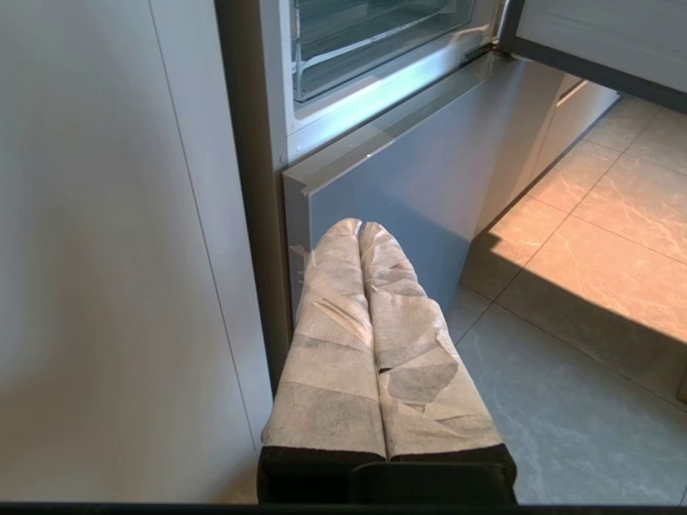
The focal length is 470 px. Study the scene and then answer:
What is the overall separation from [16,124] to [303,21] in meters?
0.402

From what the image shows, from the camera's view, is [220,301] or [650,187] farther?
[650,187]

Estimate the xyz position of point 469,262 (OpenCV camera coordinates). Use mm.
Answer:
(420, 18, 1590)

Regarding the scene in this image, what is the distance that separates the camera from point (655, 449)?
117.0 cm

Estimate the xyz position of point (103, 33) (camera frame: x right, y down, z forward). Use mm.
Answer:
(-185, -173, 350)

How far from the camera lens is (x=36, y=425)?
505 millimetres

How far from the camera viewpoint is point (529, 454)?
1144 millimetres

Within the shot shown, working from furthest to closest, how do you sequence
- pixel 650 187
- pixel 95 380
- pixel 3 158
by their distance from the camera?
pixel 650 187 > pixel 95 380 > pixel 3 158

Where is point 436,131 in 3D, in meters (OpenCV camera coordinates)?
(0.145, -0.197, 0.736)

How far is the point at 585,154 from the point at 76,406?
2.153 metres

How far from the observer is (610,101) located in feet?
7.473

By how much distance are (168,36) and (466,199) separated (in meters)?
0.750

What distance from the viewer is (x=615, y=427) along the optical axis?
3.960 feet

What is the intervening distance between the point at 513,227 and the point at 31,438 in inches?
62.61

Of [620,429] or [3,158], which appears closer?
[3,158]

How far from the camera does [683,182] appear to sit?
1965 mm

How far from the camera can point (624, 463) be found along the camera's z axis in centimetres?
114.3

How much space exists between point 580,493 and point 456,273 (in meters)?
0.580

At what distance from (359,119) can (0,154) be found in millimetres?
454

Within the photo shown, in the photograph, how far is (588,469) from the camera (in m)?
1.126

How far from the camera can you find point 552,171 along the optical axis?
78.01 inches

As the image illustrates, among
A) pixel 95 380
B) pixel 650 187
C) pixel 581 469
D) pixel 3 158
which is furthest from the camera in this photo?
pixel 650 187

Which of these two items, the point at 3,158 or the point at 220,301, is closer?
the point at 3,158
